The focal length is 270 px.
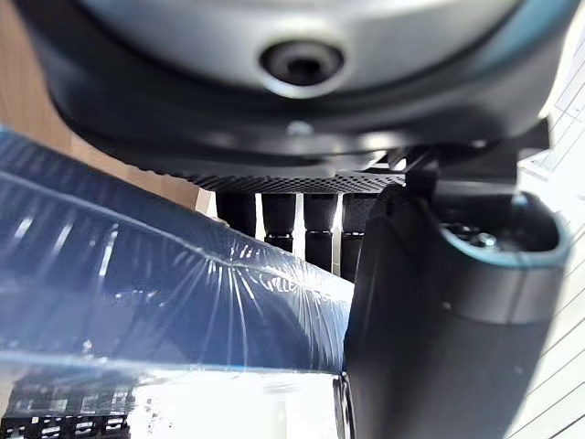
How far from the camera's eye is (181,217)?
7.7 centimetres

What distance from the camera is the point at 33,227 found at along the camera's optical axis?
0.166 ft

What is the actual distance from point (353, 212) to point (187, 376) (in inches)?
3.67

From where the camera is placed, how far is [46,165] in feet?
0.187

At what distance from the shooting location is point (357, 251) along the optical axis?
5.39 inches

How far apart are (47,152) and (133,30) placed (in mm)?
38

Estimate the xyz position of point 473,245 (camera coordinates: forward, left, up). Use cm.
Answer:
(4.4, -2.7, -0.1)

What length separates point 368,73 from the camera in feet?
0.140

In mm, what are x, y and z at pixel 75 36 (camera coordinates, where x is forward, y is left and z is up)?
(40, 34, 30)

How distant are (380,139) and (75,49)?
5.1 centimetres

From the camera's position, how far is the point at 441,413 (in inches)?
2.01

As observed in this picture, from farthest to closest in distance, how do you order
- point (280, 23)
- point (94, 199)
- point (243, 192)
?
1. point (243, 192)
2. point (94, 199)
3. point (280, 23)

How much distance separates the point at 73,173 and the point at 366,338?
77 millimetres

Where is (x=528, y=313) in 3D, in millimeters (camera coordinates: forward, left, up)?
(43, -35, -12)

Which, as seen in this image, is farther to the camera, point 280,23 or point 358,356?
point 358,356

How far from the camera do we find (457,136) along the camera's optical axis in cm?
4.9

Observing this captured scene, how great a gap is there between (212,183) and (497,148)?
0.092 meters

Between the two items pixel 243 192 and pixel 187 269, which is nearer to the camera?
pixel 187 269

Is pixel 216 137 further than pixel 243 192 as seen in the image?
No

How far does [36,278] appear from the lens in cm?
4.8

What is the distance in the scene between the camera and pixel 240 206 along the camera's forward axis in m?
0.130

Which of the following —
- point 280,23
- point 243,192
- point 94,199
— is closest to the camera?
point 280,23
